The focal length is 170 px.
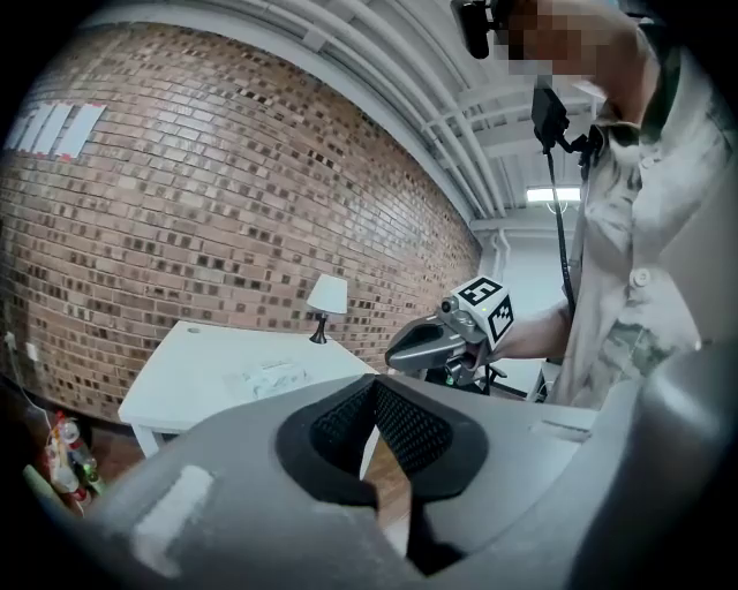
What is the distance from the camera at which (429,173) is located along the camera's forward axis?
1.483 metres

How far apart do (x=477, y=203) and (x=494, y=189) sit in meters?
0.319

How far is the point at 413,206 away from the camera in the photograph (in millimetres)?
1401

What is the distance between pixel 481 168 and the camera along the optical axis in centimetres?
133.1

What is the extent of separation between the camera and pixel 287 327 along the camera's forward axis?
34.76 inches

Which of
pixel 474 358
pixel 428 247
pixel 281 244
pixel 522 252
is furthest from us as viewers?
pixel 522 252

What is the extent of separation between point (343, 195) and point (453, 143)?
1127 millimetres

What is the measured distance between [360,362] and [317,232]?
2.357 feet

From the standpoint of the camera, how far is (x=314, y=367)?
24.22 inches

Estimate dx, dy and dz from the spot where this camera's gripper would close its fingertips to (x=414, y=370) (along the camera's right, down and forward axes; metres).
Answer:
(0.050, 0.049, 0.103)

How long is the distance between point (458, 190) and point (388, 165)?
4.352ft

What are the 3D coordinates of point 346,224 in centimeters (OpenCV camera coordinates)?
(-14.6, -42.3, 102.2)

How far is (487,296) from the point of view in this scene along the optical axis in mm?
214

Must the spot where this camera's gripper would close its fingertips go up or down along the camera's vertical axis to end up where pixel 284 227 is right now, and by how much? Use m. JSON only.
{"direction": "up", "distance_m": 0.382}

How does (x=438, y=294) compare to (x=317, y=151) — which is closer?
(x=317, y=151)

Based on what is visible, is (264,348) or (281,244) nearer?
(264,348)

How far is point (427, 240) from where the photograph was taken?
160.1 cm

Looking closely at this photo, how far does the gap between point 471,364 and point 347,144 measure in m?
1.300

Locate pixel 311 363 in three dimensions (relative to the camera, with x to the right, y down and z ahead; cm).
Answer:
(-22.9, 27.9, 63.6)

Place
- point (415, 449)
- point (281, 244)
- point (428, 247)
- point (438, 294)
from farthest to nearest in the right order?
1. point (438, 294)
2. point (428, 247)
3. point (281, 244)
4. point (415, 449)

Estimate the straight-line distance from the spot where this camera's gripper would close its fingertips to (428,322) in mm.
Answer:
178

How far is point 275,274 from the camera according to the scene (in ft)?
2.634

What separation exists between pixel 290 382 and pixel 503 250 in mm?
3180

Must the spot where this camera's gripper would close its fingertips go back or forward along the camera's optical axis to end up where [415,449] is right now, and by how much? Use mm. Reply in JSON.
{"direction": "back", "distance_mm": 41}

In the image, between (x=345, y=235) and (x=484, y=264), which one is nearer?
(x=345, y=235)

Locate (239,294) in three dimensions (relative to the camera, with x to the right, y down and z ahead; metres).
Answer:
(-0.614, 0.008, 0.703)

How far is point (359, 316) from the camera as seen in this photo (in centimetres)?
119.6
